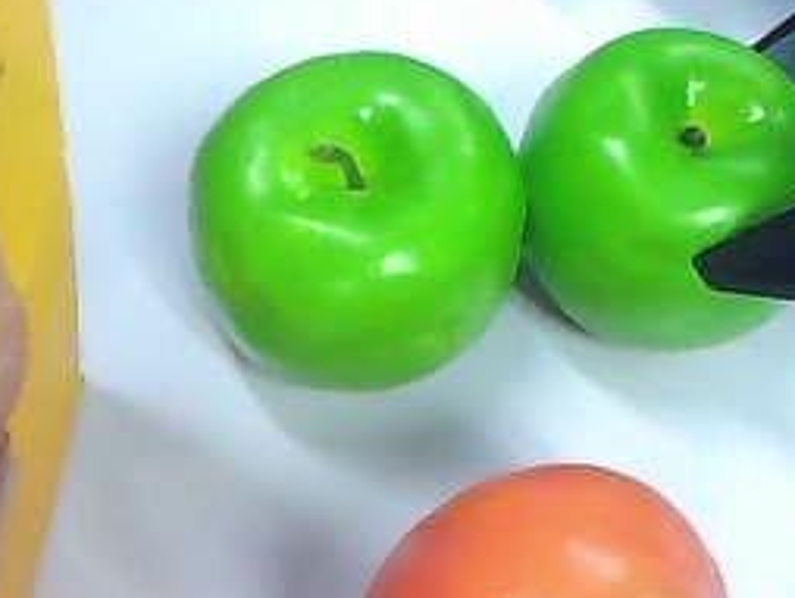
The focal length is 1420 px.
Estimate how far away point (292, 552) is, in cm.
32.8
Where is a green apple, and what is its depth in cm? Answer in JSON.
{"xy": [677, 139], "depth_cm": 34.7}
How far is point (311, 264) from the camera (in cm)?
30.9
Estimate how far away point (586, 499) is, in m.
0.28
